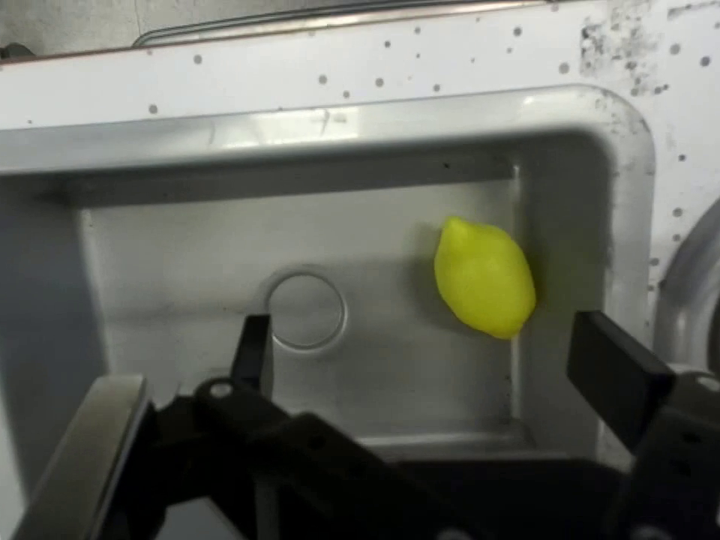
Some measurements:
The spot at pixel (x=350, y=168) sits 24.3 centimeters from the camera.
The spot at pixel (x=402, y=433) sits 27.1 centimeters from the camera.
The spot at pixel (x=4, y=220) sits 21.2 centimeters from the camera.
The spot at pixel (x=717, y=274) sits 17.4 centimeters from the camera.
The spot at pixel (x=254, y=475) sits 9.4 centimeters from the camera.
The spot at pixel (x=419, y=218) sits 24.7 centimeters from the camera.
